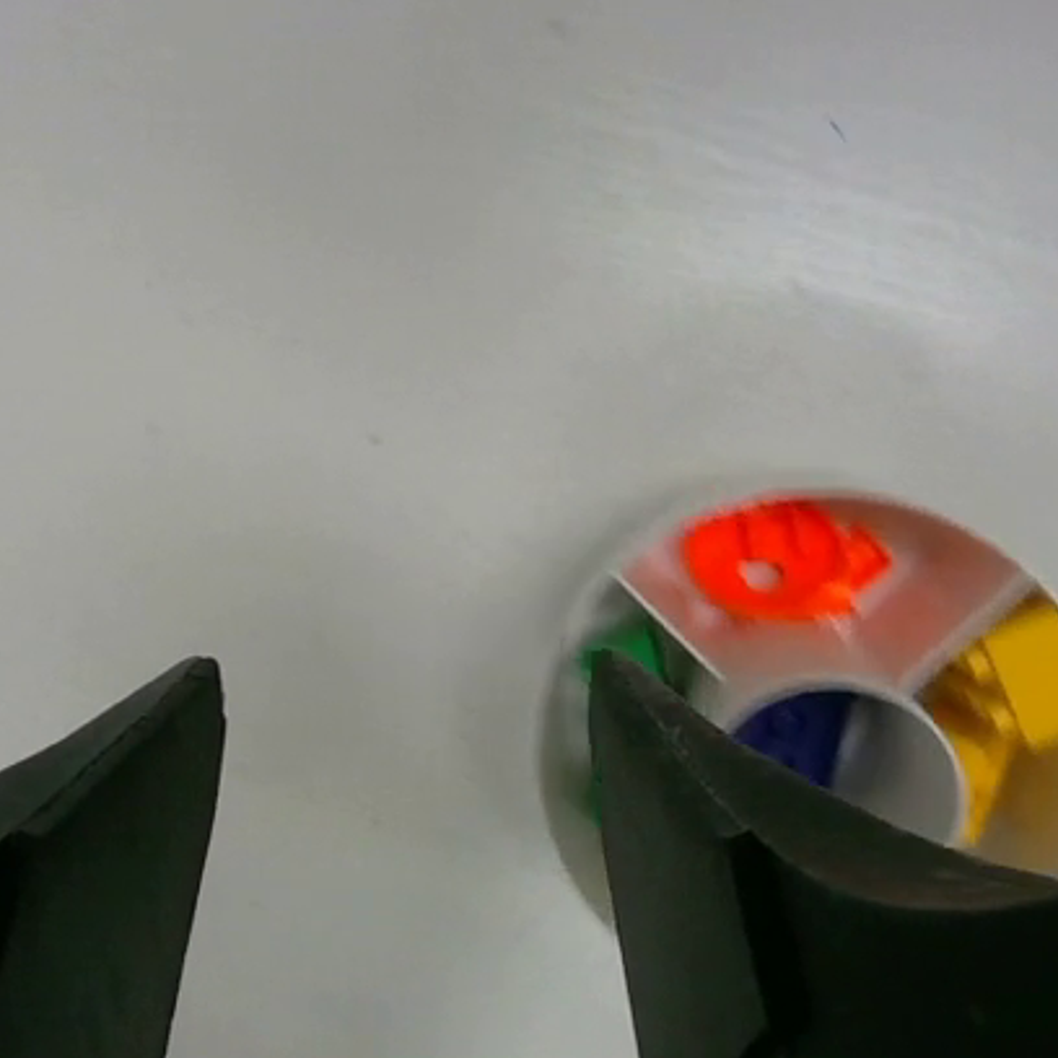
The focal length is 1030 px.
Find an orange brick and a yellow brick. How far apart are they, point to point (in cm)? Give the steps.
Orange brick: pixel (787, 564), depth ~ 31.6 cm
Yellow brick: pixel (1020, 680), depth ~ 25.9 cm
Offset in the image plane ~ 5.0 cm
Depth offset = 31.6 - 25.9 = 5.7 cm
Total distance = sqrt(offset in the image plane**2 + depth offset**2) = sqrt(5.0**2 + 5.7**2) = 7.6 cm
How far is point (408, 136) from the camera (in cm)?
35.7
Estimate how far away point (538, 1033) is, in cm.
39.8
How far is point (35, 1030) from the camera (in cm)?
8.0
